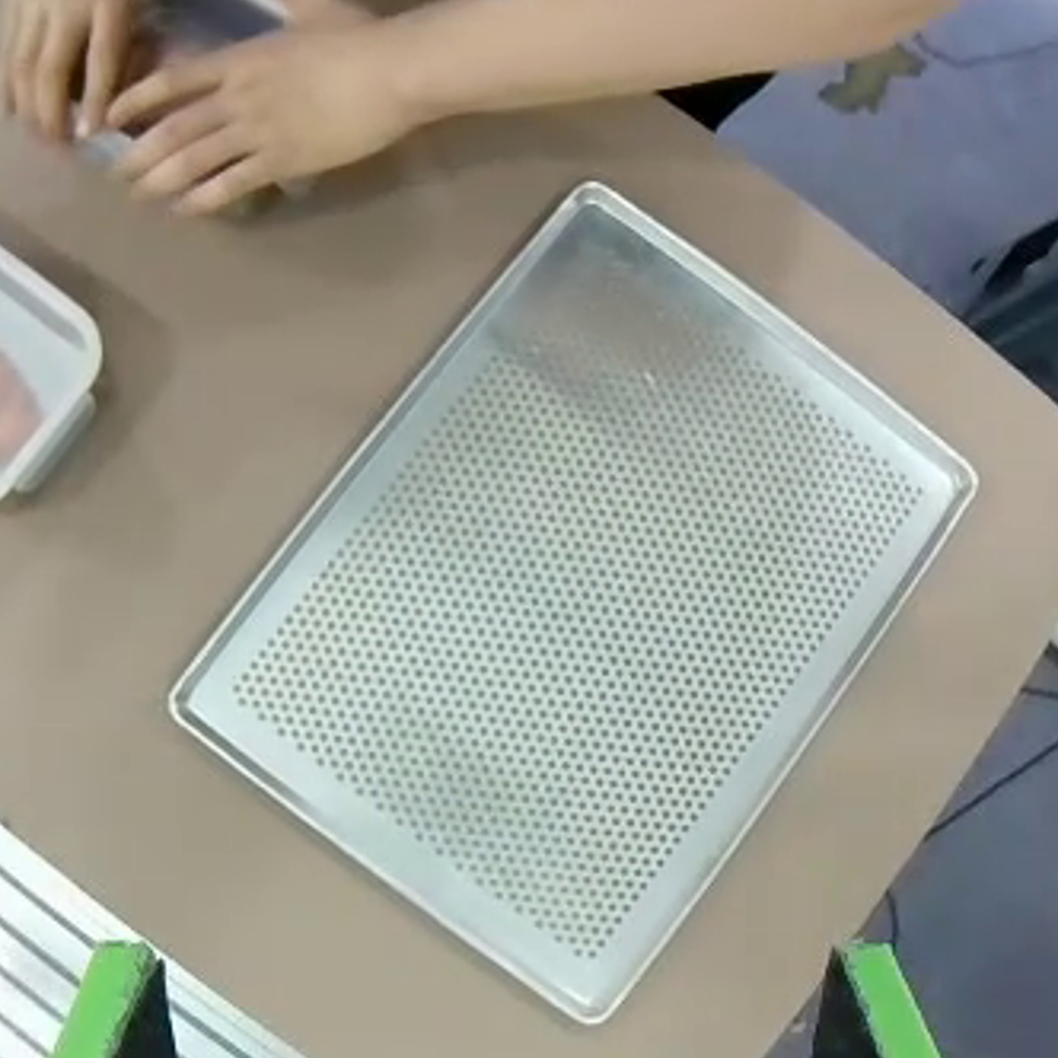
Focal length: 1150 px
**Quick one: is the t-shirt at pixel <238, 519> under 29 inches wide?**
I can't find the t-shirt in this picture.

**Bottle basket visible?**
no

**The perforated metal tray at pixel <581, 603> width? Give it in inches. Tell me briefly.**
Something like 12.1 inches.

